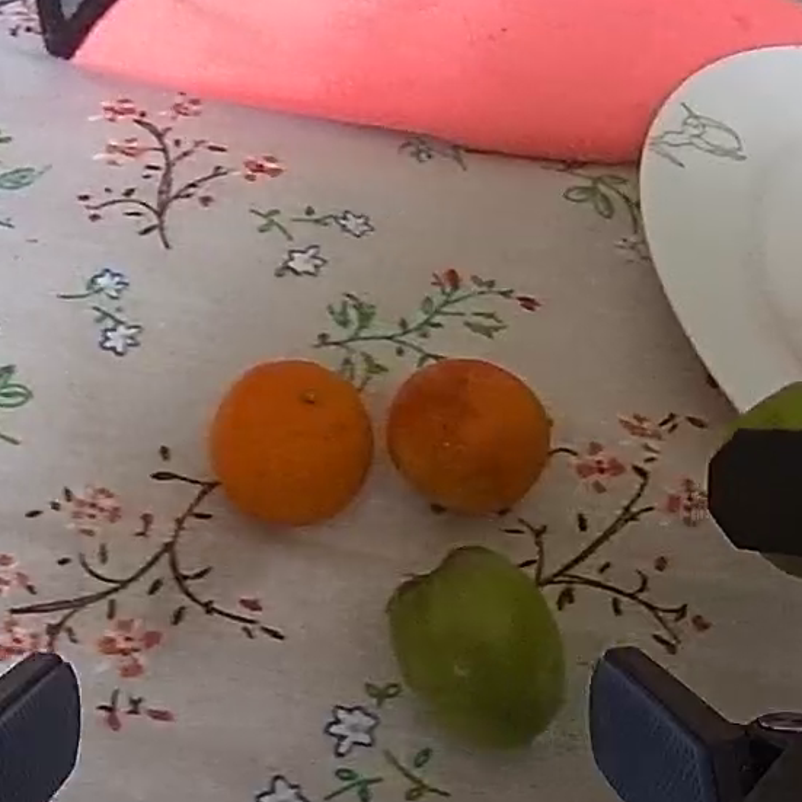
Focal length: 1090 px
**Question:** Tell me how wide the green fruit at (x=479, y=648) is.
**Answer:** Roughly 3.4 centimetres

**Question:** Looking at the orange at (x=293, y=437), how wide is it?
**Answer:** Roughly 3.0 centimetres

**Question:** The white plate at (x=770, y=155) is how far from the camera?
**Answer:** Roughly 28.2 centimetres

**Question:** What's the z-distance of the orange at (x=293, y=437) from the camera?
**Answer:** Roughly 19.9 centimetres

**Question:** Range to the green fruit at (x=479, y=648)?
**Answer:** Roughly 17.5 centimetres

